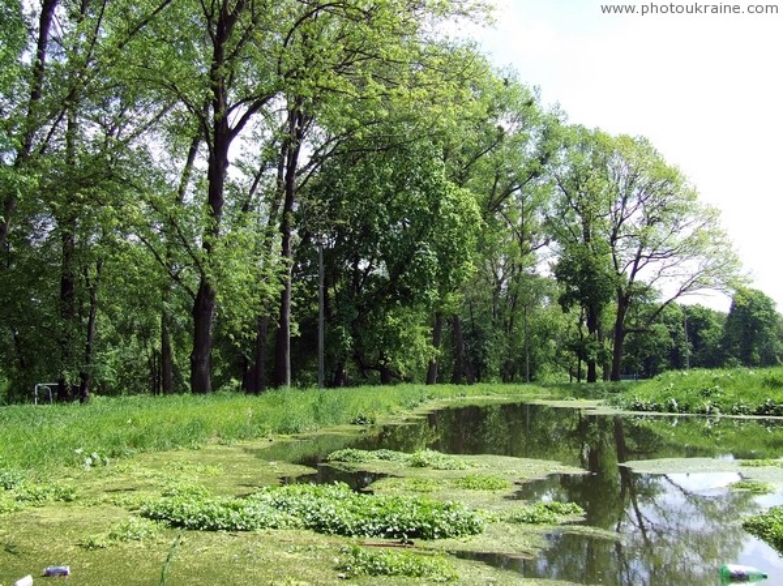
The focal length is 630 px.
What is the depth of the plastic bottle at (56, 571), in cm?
476.6
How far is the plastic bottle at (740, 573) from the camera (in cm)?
508.6
